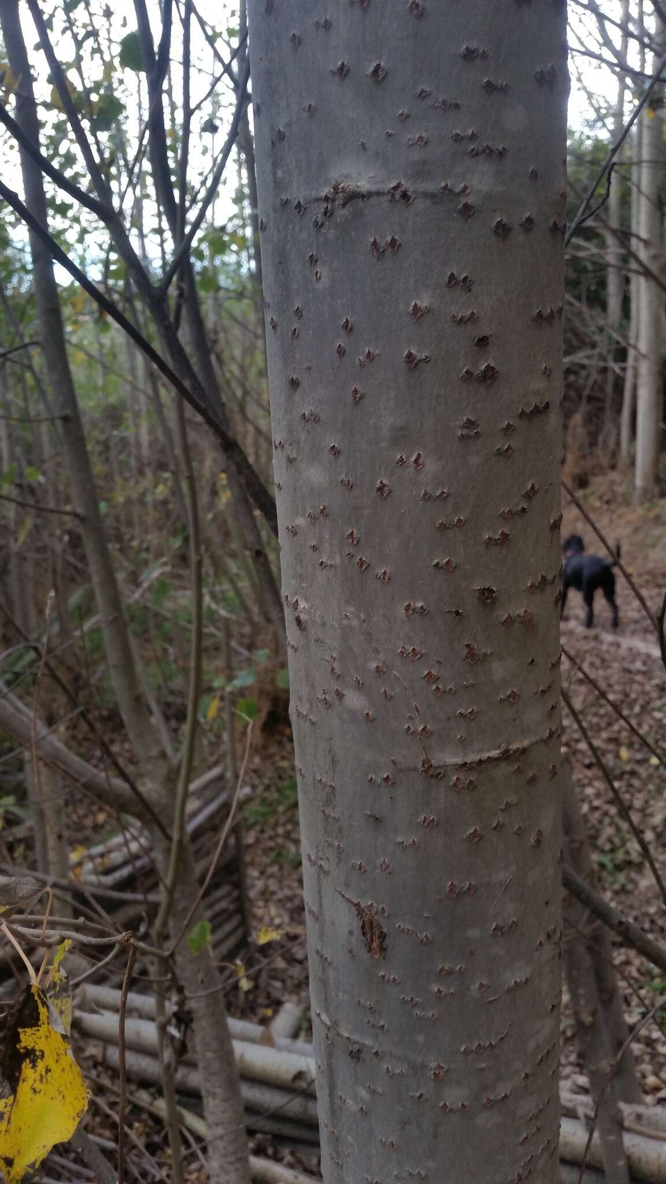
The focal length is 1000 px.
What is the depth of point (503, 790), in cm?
117.8
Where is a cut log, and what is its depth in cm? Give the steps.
Location: (243, 1051)
Endpoints: (73, 1021), (312, 1075)
Span in the image = sqrt((312 - 73)^2 + (1075 - 1021)^2) = 245 px
True span ≈ 58.2 cm
Depth = focal length * true span / span in the image = 1000 * 58.2 / 245 = 237.6 cm
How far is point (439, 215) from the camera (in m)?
1.126
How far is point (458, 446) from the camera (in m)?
1.143
